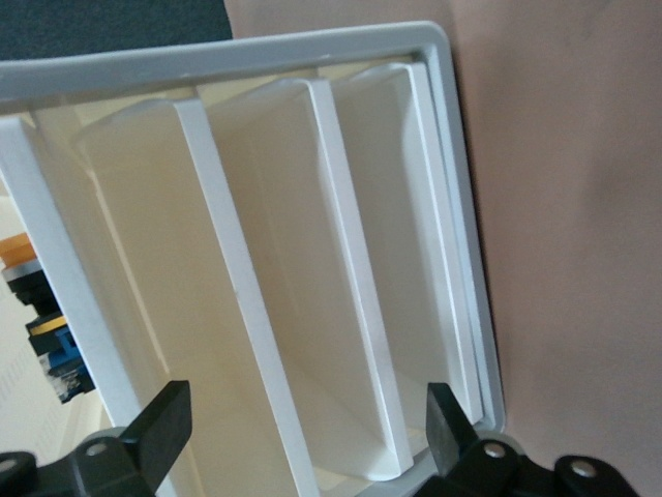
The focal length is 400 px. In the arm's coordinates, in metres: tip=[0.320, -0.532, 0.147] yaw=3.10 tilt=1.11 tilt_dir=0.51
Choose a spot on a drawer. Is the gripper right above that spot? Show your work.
Drawer: pixel (341, 269)
Where the gripper would land: (546, 282)
Error right in the picture ≈ -0.074 m
Error up in the picture ≈ 0.000 m
Picture right, in the arm's axes = (cos(yaw), sin(yaw)) = (cos(3.10), sin(3.10)) = (-0.999, 0.042)
Picture up, in the arm's axes = (-sin(yaw), cos(yaw)) = (-0.042, -0.999)
Move = error right · picture right + error up · picture up = -0.074 · (-0.999, 0.042) + 0.000 · (-0.042, -0.999) = (0.074, -0.003) m
New position = tip + move = (0.320, -0.532) + (0.074, -0.003) = (0.394, -0.535) m
Distance to move = √(0.074² + (-0.003)²) = 0.074 m
Lined up (within 0.02 m)? 0.074 ≥ 0.02, so no
